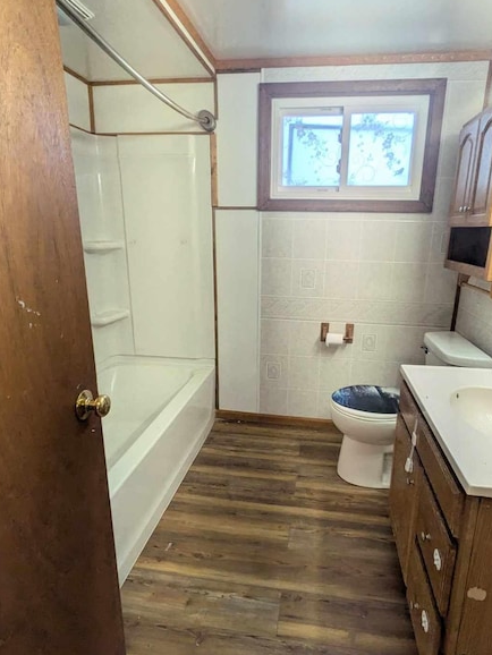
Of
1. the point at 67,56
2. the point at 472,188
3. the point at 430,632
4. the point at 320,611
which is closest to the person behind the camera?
the point at 430,632

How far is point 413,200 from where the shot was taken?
2192 mm

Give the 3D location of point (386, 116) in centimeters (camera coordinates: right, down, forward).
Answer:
(86, -128, 216)

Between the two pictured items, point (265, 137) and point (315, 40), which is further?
point (265, 137)

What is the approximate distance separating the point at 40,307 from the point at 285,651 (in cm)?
136

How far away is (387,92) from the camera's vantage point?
2.07m

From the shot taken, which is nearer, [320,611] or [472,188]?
[320,611]

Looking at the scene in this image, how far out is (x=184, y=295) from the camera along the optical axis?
104 inches

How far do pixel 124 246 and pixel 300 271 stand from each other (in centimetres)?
125

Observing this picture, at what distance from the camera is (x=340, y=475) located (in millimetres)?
2100

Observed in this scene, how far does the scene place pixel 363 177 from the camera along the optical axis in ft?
7.41

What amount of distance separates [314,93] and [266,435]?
2215 mm

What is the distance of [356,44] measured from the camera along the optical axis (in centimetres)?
195

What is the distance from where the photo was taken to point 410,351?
241 cm

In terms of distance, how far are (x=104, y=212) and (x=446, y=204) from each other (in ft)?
7.32

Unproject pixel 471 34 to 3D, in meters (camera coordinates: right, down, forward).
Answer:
(1.15, -1.49, 1.78)

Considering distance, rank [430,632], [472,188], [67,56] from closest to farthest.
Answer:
1. [430,632]
2. [472,188]
3. [67,56]

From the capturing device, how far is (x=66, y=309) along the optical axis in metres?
0.84

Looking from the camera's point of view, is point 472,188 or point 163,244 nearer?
point 472,188

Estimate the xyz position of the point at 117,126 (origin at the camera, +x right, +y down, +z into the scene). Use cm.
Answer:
(-83, -132, 245)

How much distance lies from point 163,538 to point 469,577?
1.32 meters

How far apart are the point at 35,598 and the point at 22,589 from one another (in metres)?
0.06

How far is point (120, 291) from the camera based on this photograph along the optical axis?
272cm
